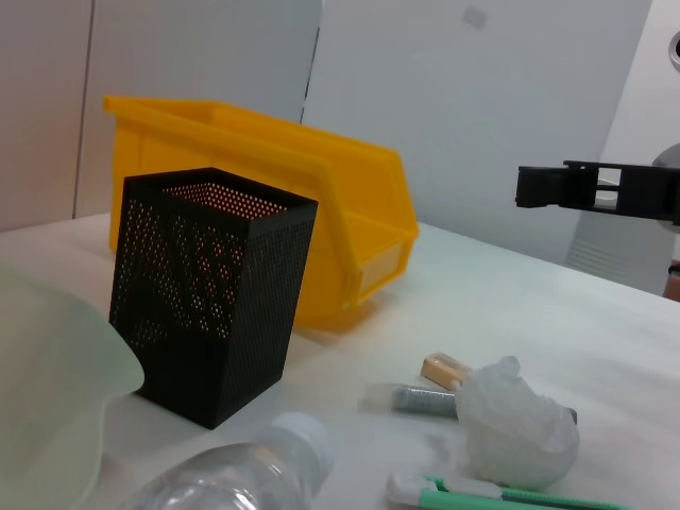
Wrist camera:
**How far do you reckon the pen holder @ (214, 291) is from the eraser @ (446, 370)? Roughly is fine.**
18 cm.

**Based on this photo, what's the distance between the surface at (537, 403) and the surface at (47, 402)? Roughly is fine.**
22 cm.

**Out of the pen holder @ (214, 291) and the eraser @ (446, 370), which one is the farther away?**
The eraser.

